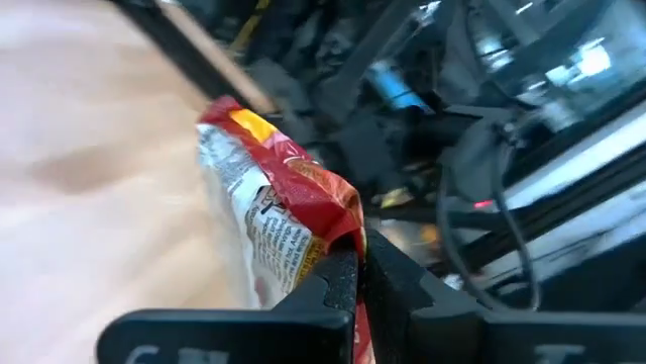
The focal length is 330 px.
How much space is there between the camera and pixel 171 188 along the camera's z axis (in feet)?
1.292

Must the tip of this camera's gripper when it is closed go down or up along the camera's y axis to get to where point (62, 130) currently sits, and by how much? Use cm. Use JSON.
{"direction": "up", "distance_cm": 7.6}

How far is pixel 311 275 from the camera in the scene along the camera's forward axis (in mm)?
72

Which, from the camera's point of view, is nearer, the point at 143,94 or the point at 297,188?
the point at 297,188

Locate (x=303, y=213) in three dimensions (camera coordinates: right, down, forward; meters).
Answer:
(-0.007, 0.009, 0.101)

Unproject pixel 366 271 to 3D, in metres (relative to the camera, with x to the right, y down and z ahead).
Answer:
(0.011, 0.023, 0.089)

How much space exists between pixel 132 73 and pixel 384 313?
1.746ft

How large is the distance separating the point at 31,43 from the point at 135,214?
0.248 meters

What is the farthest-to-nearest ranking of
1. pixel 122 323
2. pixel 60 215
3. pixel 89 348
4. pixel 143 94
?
pixel 143 94
pixel 60 215
pixel 89 348
pixel 122 323

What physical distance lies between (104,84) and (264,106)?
1.014ft

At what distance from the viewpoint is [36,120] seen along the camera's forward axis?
326 mm

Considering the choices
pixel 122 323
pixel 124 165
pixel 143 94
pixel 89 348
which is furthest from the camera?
pixel 143 94

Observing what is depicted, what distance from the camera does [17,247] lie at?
253 mm

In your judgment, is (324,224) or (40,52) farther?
(40,52)

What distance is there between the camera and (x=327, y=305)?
0.197 ft

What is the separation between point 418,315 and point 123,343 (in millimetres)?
43

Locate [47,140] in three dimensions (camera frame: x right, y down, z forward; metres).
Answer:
(-0.278, -0.045, 0.323)

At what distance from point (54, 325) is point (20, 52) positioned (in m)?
0.314

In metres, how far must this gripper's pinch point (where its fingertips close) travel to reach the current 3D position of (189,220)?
0.324

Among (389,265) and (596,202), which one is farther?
(596,202)

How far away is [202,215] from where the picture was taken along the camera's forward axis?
402 mm

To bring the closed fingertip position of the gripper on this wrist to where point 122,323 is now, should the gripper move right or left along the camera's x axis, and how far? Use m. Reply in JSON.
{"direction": "left", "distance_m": 0.032}

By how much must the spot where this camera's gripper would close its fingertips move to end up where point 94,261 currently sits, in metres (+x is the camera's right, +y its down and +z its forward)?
(-0.214, 0.048, 0.176)

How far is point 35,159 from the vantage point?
11.93 inches

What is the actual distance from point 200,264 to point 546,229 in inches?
19.82

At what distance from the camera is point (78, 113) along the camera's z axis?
366mm

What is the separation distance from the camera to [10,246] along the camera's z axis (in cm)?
25.0
